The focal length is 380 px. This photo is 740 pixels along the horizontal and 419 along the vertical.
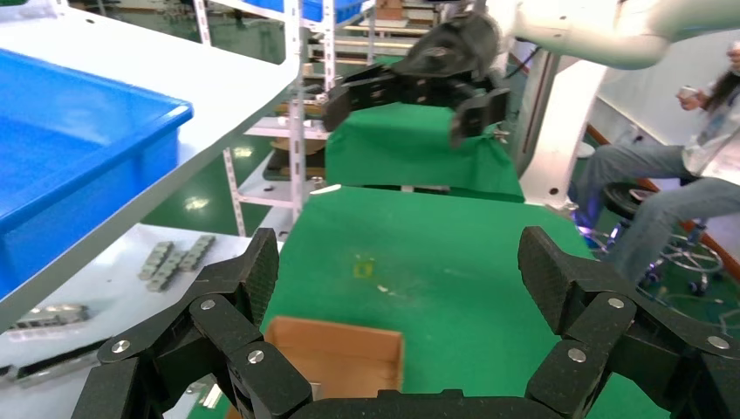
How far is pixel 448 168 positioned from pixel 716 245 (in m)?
1.988

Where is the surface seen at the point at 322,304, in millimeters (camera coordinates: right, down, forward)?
(-79, 147, 620)

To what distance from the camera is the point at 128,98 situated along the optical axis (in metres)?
0.378

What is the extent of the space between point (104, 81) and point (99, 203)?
6.34 inches

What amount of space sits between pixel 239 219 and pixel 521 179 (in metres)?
1.468

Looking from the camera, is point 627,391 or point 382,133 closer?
point 627,391

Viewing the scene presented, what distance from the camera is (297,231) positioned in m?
0.782

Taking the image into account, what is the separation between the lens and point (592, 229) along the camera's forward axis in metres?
2.174

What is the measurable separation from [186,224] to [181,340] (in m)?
2.217

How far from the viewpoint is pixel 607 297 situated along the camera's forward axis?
0.106 meters

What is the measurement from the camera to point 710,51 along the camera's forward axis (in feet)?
7.574

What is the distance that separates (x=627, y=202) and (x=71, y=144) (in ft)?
6.688

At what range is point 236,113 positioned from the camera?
0.517m

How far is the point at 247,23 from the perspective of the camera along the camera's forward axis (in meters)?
4.630

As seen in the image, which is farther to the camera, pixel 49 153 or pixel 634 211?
pixel 634 211

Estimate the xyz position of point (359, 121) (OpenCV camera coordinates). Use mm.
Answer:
(-39, -333, 1367)

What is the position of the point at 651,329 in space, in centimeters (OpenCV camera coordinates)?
(7.5, 3.1, 10.0)

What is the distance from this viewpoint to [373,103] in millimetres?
343

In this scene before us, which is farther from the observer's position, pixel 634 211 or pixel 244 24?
pixel 244 24

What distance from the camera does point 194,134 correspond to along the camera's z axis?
44.5 cm

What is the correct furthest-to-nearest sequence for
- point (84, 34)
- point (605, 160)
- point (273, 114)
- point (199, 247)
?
point (605, 160)
point (273, 114)
point (199, 247)
point (84, 34)

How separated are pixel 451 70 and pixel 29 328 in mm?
866

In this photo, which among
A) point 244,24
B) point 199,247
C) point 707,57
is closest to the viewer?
point 199,247
